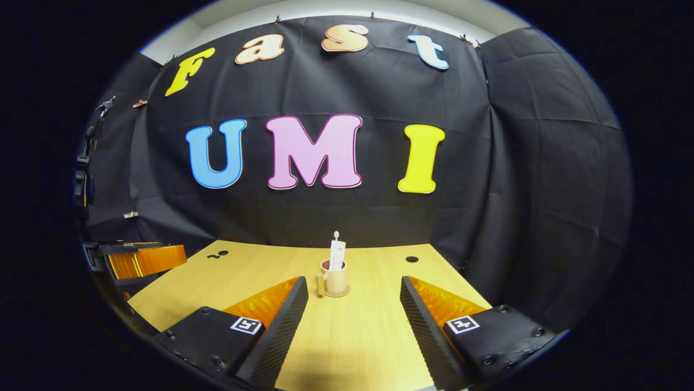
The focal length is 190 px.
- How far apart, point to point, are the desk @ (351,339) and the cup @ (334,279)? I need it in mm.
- 214 mm.
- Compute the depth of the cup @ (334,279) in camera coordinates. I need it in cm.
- 50.0 cm.
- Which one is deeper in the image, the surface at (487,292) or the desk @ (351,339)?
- The surface at (487,292).
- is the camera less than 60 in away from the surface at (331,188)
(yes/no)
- Yes.
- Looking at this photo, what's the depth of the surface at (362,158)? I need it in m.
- 0.698 m.
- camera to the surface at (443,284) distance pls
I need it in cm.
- 51.3 cm.
